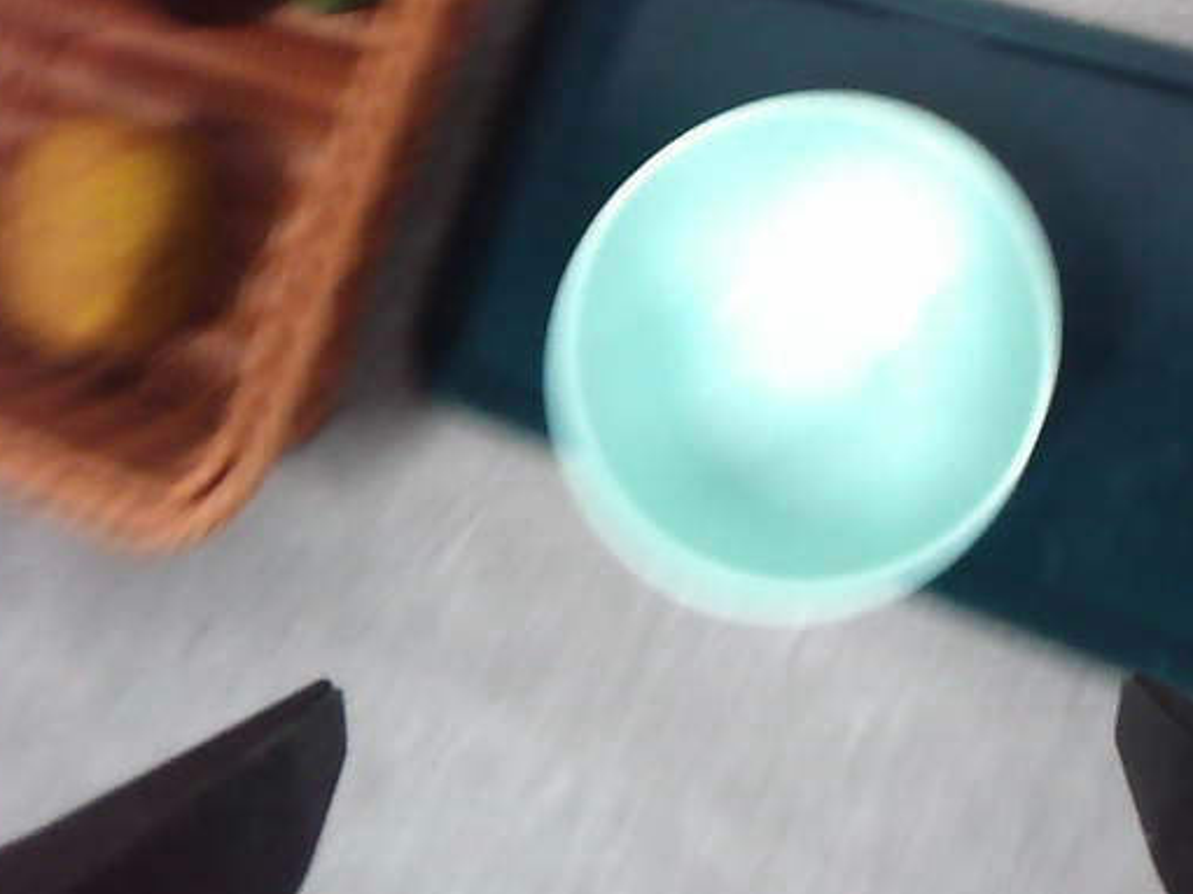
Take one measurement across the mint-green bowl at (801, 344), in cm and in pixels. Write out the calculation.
Real span ≈ 12.0 cm
Edge pixels: (566, 277), (1037, 434)
Span in pixels = √((1037 − 566)² + (434 − 277)²) = 496 px
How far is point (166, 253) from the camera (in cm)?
30.5
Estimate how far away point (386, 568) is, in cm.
33.1
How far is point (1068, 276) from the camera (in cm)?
29.1
